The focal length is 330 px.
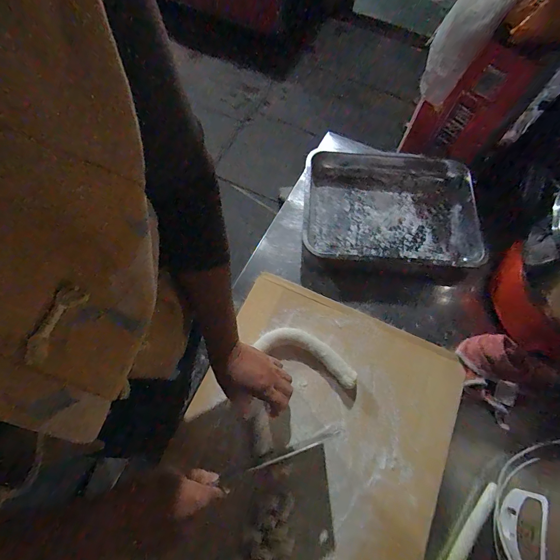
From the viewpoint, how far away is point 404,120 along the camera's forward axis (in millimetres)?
763

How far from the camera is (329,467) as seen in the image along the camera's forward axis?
484 mm

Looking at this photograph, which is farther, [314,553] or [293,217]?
[293,217]

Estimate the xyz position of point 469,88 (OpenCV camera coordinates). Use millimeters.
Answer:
(369, -371, 636)

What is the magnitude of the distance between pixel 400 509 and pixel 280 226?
1.718ft

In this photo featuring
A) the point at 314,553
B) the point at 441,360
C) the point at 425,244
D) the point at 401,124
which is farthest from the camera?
the point at 401,124

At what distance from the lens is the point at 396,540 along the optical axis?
17.70 inches

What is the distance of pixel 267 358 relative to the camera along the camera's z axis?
19.88 inches

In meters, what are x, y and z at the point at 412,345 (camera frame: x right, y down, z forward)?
(0.225, 0.110, 0.550)

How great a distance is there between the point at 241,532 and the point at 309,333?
0.298 m

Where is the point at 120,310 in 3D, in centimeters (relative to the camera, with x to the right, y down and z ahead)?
(-9.6, 1.9, 20.1)

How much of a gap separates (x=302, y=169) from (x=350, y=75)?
0.891 ft

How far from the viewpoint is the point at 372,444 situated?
1.637ft

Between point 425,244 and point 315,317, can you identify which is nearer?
point 315,317

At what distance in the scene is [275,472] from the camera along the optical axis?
0.476 m

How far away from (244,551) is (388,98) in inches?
34.36

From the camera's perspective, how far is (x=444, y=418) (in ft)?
1.656

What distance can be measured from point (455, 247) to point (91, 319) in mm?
656

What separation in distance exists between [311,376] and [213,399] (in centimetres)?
16.4

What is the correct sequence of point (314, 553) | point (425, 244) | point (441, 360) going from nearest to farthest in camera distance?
1. point (314, 553)
2. point (441, 360)
3. point (425, 244)

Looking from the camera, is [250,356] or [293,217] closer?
[250,356]

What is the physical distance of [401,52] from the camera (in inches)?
24.92

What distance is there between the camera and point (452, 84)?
0.634 metres
